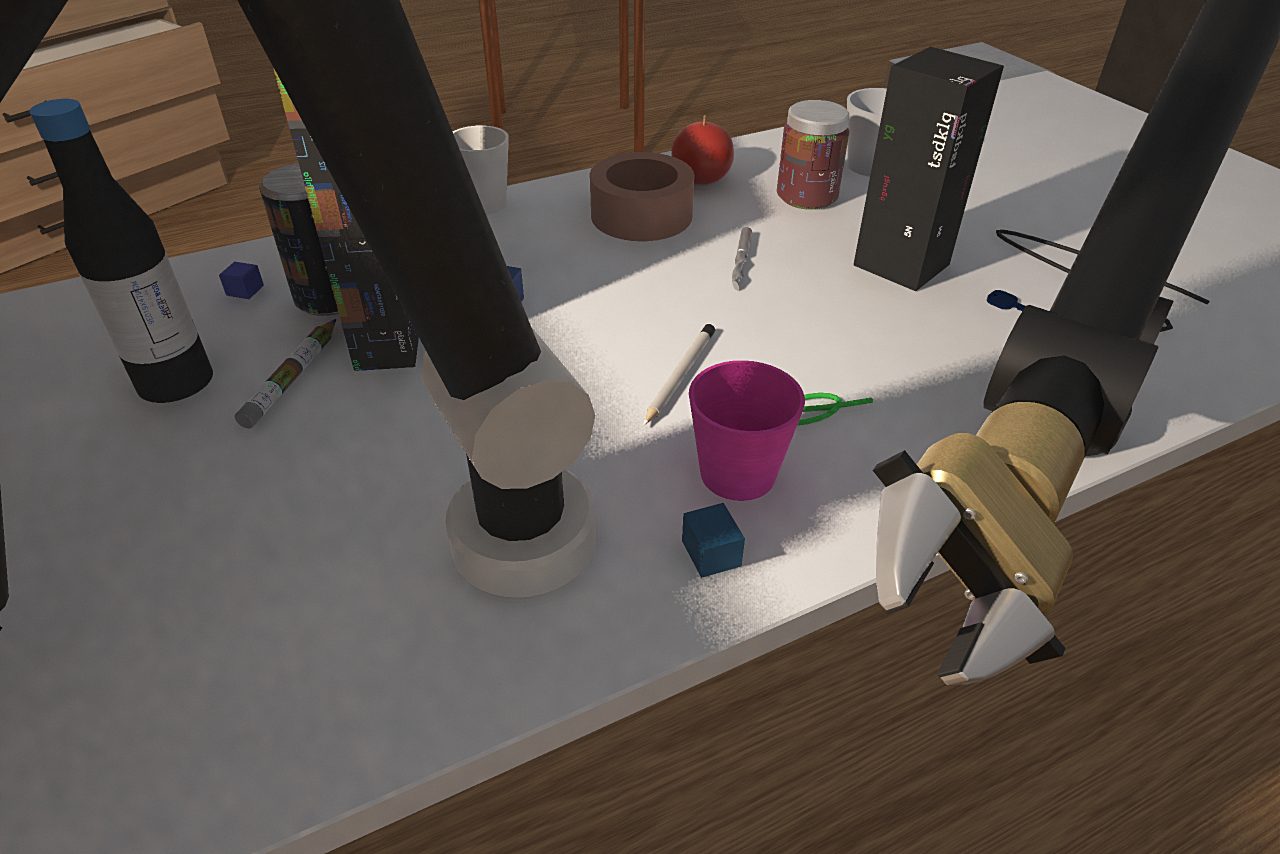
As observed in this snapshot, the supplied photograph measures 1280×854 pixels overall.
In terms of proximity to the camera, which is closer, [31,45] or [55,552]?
[31,45]

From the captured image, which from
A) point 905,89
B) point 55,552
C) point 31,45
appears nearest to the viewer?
point 31,45

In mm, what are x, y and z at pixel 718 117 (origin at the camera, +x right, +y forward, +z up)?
(239, 2672, 943)

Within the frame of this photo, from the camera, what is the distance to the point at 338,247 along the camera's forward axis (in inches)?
26.30

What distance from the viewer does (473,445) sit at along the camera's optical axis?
47.1 centimetres

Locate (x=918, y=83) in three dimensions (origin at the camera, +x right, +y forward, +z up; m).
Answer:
(0.235, 0.740, 0.290)

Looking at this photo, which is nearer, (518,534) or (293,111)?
(518,534)

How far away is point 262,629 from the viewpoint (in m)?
0.55

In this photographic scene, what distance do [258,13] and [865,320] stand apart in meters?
0.60

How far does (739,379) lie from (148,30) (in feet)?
6.82

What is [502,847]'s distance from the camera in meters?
1.04

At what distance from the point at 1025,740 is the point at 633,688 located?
0.84m

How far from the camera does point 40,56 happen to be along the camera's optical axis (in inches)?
75.21

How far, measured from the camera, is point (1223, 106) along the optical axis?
500 mm

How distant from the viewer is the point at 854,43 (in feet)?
10.45

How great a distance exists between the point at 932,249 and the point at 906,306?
0.06 meters

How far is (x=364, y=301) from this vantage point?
2.302 feet

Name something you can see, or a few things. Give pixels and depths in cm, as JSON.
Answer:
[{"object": "box", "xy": [924, 164], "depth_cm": 77.2}]
